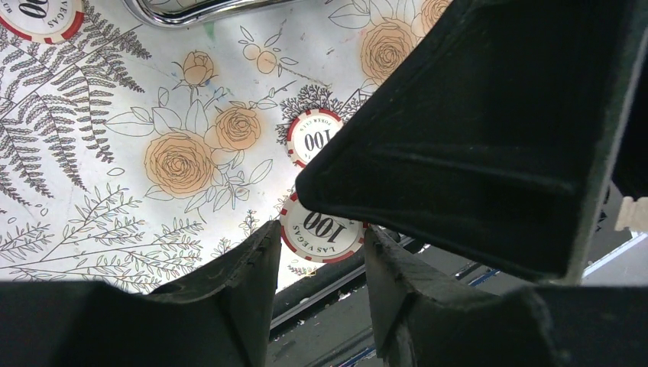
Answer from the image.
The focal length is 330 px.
Prompt: how far ahead of the gripper tips is the silver handle along its axis
Response: 99 millimeters.

Prompt: How far away from the viewer does the red-and-white chip at <43, 21> sit?
Response: 163 millimeters.

Prompt: Does the extended centerline of the gripper come within 40 millimeters of the silver handle? Yes or no?
Response: No.

Prompt: The red-and-white chip at <43, 21> sits on which side of the fingers, left or right?
Response: Left.

